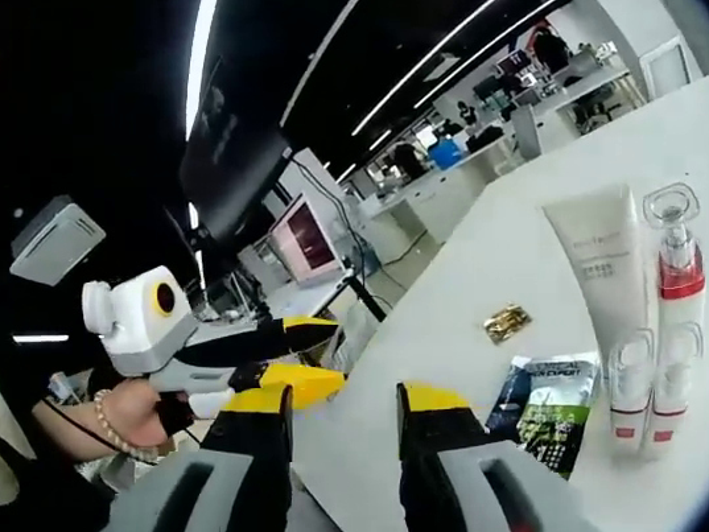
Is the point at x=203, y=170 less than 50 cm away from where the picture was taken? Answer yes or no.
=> no
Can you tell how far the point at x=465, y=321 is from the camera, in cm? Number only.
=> 43.9
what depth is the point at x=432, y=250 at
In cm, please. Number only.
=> 329.9
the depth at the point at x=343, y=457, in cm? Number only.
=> 33.2
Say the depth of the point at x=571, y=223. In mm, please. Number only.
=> 124
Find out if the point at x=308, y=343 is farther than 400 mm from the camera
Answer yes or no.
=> no
